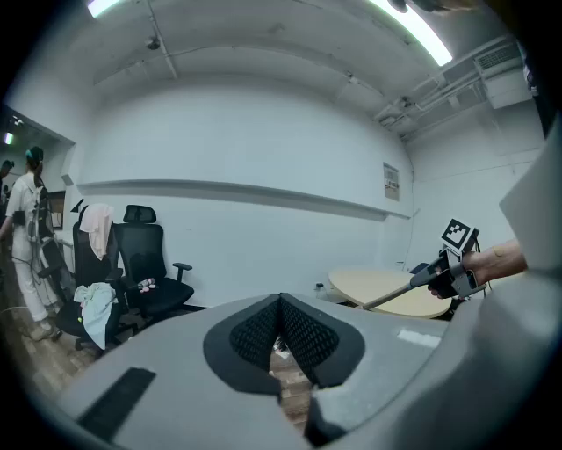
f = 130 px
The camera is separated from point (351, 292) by 0.7 metres.
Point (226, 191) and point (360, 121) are 2.2 metres apart.
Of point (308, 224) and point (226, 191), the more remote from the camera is point (308, 224).
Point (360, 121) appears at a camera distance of 1.5 metres.
